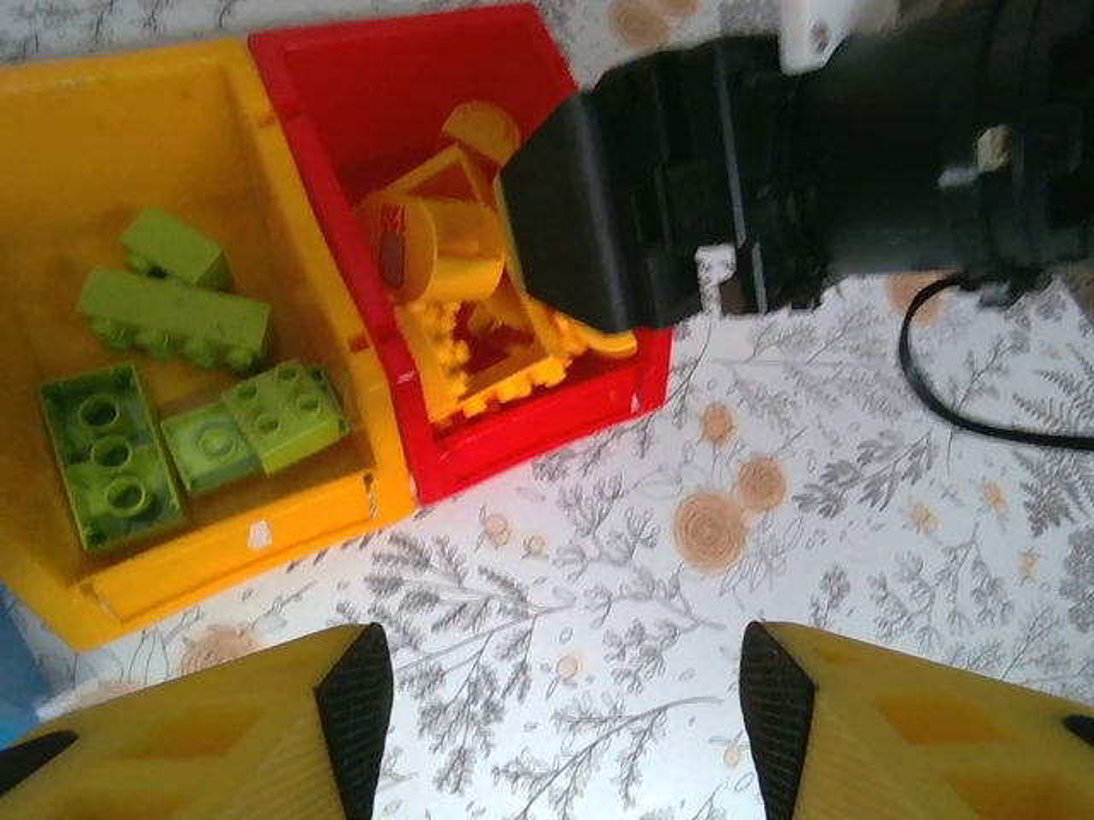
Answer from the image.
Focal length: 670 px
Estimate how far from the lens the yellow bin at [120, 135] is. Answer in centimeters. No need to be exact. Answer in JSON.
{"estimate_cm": 23}

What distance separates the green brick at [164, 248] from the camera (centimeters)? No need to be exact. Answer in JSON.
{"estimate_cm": 25}

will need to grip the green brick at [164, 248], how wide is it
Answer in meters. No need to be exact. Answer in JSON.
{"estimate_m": 0.02}

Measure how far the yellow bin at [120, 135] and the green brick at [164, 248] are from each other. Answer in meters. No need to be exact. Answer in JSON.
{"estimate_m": 0.04}

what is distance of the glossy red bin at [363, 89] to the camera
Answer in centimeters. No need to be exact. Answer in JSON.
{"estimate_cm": 27}

